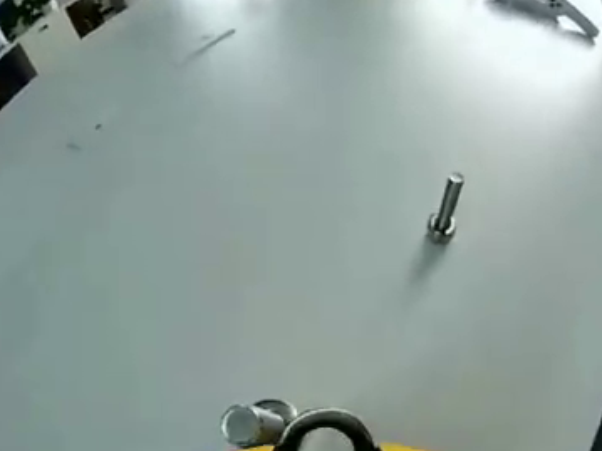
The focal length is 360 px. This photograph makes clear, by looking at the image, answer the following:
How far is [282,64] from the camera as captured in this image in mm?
407

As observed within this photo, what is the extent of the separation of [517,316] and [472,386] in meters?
0.059

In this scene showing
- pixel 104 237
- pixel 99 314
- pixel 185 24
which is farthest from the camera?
pixel 185 24

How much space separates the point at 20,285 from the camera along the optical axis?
0.285 m

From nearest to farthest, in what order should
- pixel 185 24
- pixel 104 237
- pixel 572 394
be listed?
pixel 572 394, pixel 104 237, pixel 185 24

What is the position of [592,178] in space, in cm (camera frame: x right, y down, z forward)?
(27.5, -6.1, 25.5)

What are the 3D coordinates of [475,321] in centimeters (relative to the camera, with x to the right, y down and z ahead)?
(11.2, 5.8, 20.1)

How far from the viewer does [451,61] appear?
0.379 metres

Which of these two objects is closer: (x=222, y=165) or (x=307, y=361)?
(x=307, y=361)

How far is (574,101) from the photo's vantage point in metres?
0.326

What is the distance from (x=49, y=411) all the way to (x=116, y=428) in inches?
3.06

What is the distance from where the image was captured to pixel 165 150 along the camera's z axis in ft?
1.132

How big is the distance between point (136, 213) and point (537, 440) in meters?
0.358

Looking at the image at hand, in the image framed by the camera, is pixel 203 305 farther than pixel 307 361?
Yes

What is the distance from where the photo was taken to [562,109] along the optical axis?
0.315 meters

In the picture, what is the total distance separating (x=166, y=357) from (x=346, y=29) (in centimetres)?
46.6

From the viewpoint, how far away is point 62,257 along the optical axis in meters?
0.291

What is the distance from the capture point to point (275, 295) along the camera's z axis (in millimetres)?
233

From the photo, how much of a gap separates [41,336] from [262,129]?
282mm

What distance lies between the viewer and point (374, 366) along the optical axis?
0.196 meters

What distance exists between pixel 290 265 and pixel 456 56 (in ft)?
1.150

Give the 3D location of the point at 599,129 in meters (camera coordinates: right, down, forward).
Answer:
(0.337, -0.133, 0.294)

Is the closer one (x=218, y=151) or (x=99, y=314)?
(x=99, y=314)
